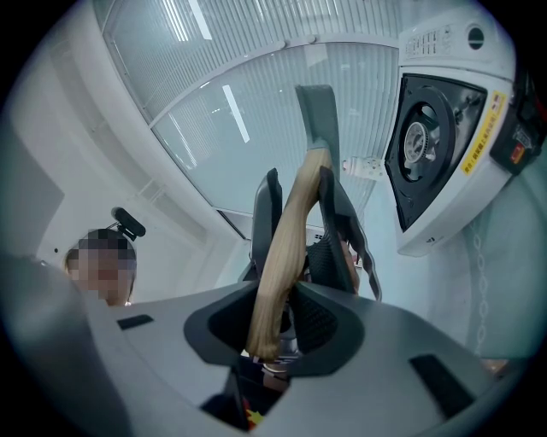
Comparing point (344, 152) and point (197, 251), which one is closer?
point (344, 152)

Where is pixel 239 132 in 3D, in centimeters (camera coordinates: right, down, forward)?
(-18.9, -45.1, 60.1)

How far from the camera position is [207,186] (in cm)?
118.9

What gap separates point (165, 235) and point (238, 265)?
1526mm

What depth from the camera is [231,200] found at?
4.063 feet

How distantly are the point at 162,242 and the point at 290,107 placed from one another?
2795 mm

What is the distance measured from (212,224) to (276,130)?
2048mm

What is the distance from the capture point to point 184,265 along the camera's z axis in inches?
92.66

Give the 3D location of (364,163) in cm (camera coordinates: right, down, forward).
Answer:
(31.9, -19.3, 38.8)

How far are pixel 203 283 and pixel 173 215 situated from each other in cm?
143.3

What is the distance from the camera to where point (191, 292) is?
2.142 meters

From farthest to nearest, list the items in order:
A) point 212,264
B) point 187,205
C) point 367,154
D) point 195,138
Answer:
point 212,264
point 187,205
point 195,138
point 367,154

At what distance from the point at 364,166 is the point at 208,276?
2.769 m

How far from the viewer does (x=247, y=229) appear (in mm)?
2143

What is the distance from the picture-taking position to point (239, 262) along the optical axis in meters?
2.115

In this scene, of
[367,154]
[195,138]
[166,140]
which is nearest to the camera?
[367,154]

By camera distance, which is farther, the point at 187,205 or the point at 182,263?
the point at 182,263

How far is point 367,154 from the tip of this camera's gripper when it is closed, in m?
0.635

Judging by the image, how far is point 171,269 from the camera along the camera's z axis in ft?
6.808

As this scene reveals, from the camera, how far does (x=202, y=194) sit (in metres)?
1.377

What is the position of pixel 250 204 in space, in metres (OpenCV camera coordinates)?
(-0.226, -0.118, 1.171)

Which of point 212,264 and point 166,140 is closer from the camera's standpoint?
point 166,140

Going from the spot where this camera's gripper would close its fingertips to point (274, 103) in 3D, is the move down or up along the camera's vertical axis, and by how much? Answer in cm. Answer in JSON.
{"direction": "up", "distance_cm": 52.6}

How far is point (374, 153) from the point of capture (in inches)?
17.33

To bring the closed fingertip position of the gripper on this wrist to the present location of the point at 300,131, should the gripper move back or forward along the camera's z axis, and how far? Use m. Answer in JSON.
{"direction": "forward", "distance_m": 0.398}

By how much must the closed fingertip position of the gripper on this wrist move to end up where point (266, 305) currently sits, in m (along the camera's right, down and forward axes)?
(0.000, 0.012, -0.023)

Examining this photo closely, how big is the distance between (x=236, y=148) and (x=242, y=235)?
1.767m
